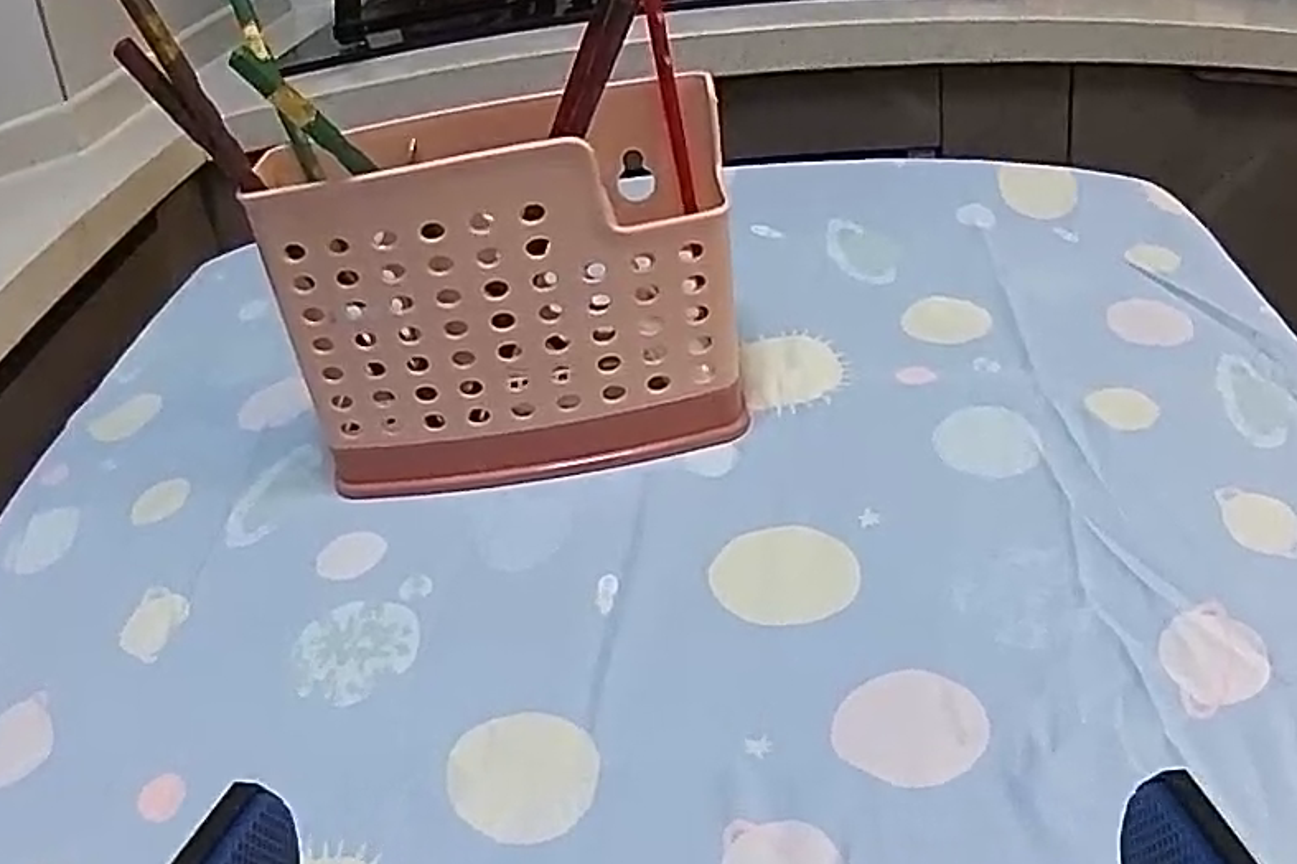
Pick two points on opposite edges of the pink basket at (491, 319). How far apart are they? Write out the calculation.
Actual span ≈ 15.8 cm
Edge pixels: (473, 106), (528, 478)
Span in the image = √((528 - 473)² + (478 - 106)²) = 376 px
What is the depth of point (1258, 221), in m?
0.878
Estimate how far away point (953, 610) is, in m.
0.345
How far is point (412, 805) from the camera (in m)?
0.302
